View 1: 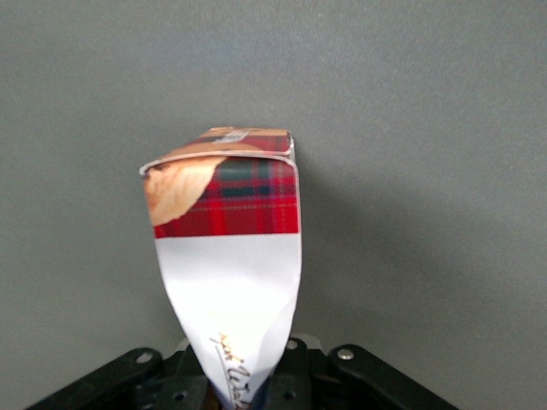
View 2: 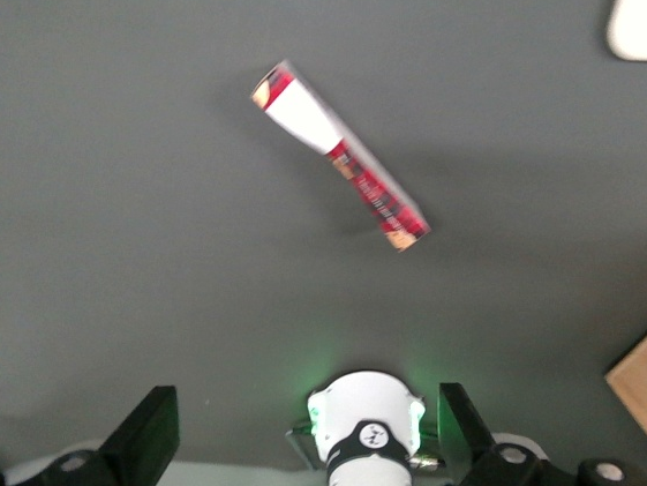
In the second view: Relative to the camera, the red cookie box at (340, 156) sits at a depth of 19.1 inches.
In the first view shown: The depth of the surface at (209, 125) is 6.0 inches.
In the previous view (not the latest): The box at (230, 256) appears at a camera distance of 3.5 inches.
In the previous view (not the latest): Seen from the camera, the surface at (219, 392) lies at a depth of 3.8 inches.
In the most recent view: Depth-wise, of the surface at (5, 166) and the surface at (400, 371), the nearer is the surface at (5, 166).
